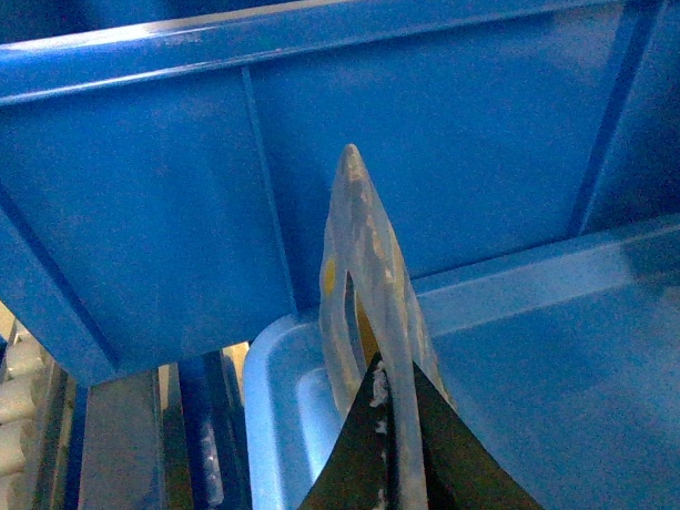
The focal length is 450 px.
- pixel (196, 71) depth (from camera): 0.155 metres
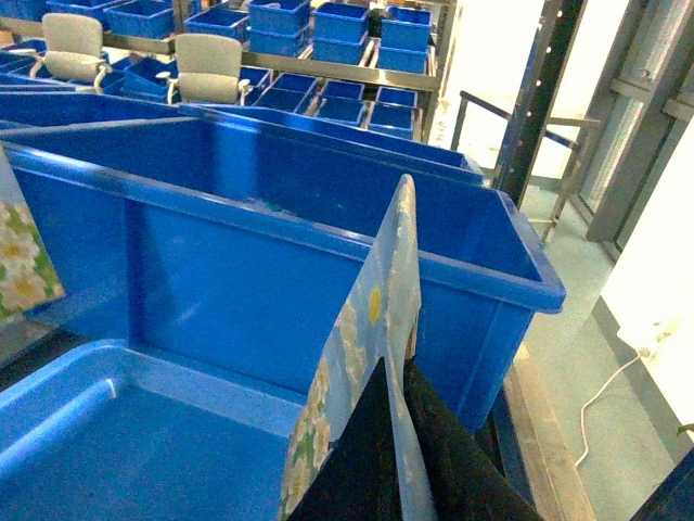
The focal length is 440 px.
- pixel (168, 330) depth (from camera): 0.373 metres
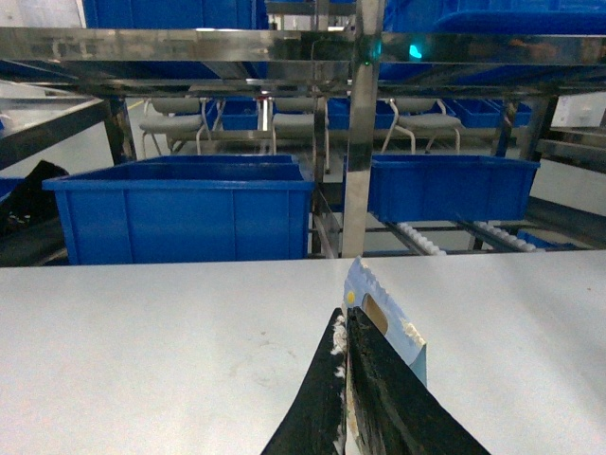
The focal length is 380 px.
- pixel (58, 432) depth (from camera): 0.369 metres
